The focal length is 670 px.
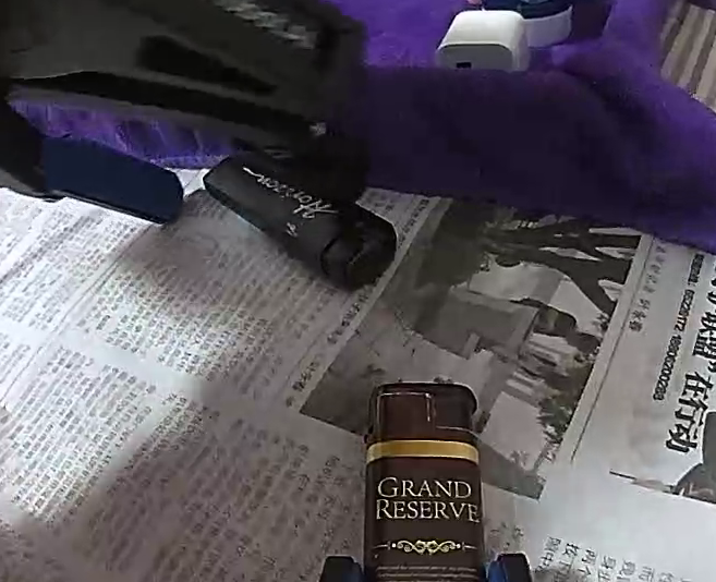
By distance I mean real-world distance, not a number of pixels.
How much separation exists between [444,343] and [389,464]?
0.145ft

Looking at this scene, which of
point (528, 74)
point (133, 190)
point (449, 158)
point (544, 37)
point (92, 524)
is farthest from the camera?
point (544, 37)

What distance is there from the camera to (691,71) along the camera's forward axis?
228 millimetres

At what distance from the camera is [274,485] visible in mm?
144

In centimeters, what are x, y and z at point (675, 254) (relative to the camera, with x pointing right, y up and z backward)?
(8.1, 1.2, -16.1)

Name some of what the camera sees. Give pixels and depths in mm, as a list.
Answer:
- brown lighter [424, 540]: 113 mm

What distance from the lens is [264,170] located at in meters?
0.213

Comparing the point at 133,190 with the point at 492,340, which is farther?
the point at 133,190

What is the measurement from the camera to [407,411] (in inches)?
5.16

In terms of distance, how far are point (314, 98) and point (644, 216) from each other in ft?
0.319

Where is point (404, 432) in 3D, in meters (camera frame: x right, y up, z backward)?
(0.009, -0.027, -0.128)

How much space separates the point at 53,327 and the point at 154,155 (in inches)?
3.14

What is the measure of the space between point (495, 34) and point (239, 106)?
0.109 m

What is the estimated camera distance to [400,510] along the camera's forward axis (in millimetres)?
117

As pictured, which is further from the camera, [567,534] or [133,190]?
[133,190]

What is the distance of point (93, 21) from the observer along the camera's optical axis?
0.297 feet

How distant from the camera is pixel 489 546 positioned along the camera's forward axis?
12.1cm

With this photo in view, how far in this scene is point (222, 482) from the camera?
148 mm
